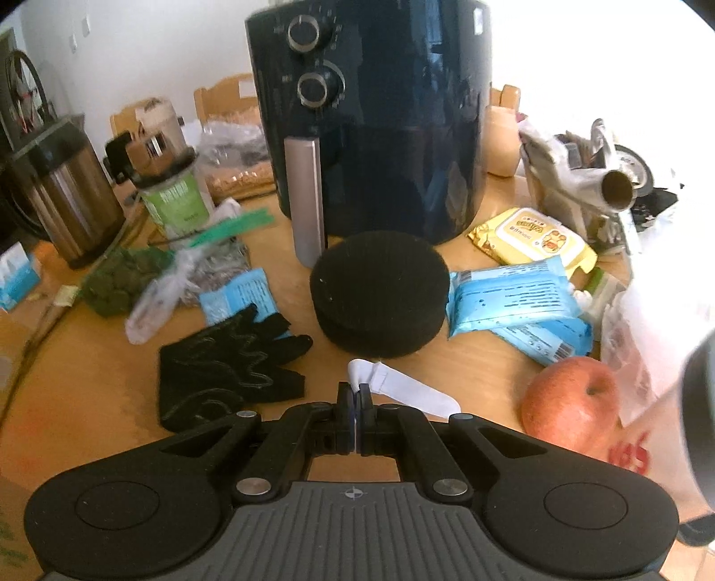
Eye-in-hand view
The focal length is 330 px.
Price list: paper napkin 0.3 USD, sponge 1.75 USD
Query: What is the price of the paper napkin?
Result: 0.3 USD
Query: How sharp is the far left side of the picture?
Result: Somewhat blurry
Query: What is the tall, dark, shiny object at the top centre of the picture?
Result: It is a dark air fryer with two knobs and a handle.
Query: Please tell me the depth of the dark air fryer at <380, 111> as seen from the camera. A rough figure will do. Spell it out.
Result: Twenty-five centimetres
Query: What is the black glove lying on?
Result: The black glove is lying on the wooden table.
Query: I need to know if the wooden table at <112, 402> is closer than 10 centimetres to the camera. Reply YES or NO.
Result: NO
